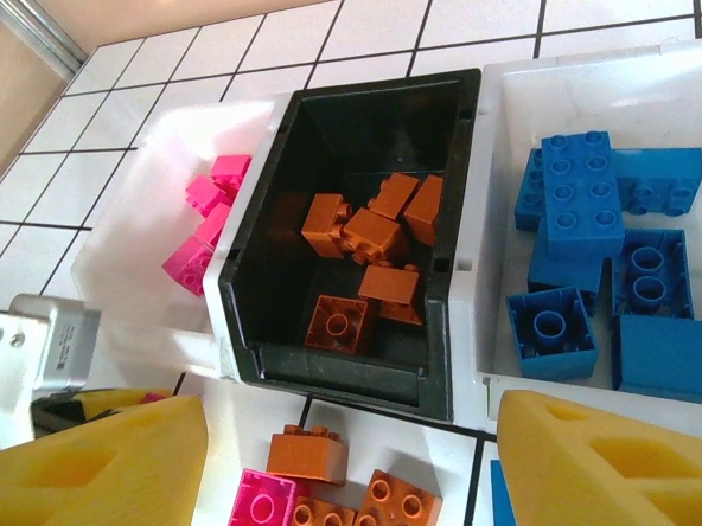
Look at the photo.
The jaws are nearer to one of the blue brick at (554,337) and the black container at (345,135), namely the blue brick.
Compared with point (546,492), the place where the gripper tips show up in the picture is higher.
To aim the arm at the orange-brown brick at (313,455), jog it 1 cm left and 12 cm down.
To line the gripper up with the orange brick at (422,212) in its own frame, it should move 5 cm right and 3 cm down.
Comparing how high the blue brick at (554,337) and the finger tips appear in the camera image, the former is higher.
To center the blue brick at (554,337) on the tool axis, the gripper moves 9 cm right and 5 cm down.
